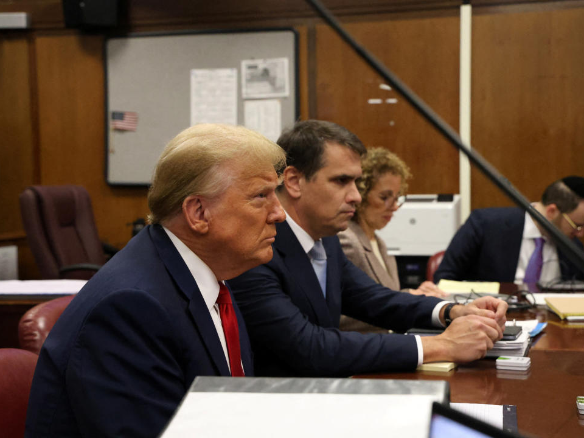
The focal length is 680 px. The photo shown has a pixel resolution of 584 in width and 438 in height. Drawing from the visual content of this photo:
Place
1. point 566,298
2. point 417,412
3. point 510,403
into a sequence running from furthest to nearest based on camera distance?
1. point 566,298
2. point 510,403
3. point 417,412

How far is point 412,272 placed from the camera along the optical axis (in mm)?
4501

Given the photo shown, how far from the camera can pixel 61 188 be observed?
4455mm

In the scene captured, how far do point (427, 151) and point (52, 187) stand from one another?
8.68 ft

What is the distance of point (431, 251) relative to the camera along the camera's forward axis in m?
4.43

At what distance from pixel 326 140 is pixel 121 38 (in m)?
3.95

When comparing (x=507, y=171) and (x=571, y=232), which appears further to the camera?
(x=507, y=171)

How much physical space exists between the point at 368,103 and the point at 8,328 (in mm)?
3236

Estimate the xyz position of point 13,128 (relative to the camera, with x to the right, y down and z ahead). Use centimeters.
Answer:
(-241, -78, 583)

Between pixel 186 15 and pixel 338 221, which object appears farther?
pixel 186 15

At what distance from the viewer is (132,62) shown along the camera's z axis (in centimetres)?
546

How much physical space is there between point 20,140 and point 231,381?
5.80 meters

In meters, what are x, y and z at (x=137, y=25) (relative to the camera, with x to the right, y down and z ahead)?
(-1.25, -1.57, 5.46)

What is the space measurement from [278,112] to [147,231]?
4035 millimetres

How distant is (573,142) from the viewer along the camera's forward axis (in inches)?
185

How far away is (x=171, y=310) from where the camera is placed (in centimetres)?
113

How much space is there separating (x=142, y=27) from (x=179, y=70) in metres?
0.49

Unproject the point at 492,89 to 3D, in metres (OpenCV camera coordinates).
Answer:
(1.43, -0.93, 4.84)

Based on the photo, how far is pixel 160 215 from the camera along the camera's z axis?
1277 millimetres

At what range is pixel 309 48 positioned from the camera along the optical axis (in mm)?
5134

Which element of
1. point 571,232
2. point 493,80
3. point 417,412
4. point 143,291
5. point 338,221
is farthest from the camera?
point 493,80

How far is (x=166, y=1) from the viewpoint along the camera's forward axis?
17.7ft

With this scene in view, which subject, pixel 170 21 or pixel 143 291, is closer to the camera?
pixel 143 291
